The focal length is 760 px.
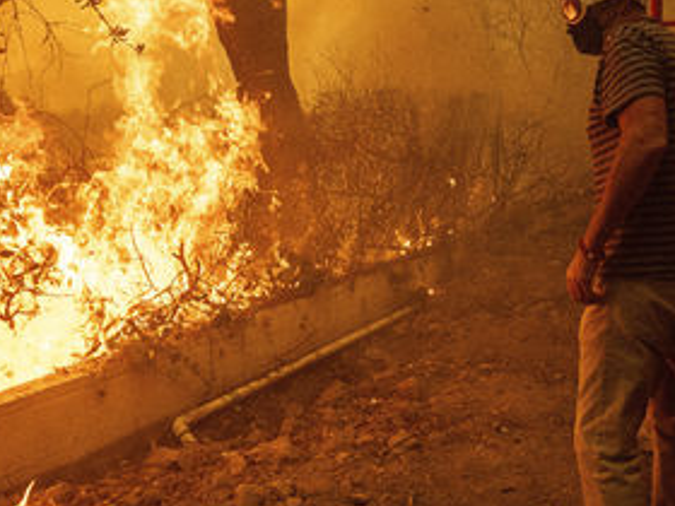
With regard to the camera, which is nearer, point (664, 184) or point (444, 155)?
point (664, 184)

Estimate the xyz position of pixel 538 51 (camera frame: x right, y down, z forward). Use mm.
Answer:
(3527, -3514, 12608)

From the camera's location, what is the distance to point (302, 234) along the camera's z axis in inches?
290

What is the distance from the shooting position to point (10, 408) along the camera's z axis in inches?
197

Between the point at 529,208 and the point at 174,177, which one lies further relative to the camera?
the point at 529,208

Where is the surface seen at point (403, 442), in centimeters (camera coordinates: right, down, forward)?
(46, 119, 497)

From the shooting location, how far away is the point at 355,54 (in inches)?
563

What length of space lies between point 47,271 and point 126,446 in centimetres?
132

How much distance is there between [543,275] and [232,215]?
3.11 metres

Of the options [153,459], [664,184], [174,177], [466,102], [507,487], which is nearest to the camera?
[664,184]

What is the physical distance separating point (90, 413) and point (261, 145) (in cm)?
377

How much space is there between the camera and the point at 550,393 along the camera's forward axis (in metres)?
5.34

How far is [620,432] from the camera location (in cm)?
287

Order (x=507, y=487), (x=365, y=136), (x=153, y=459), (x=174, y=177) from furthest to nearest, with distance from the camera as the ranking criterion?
1. (x=365, y=136)
2. (x=174, y=177)
3. (x=153, y=459)
4. (x=507, y=487)

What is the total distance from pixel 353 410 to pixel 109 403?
1626 millimetres

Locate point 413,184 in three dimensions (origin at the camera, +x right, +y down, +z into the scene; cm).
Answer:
(87, -77, 821)

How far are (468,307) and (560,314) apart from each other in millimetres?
914

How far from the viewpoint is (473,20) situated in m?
12.7

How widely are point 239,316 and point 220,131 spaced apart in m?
2.45

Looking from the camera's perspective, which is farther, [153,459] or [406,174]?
[406,174]

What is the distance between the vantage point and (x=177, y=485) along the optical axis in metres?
4.88

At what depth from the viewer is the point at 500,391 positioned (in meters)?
5.49

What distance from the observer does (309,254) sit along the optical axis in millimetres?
7124
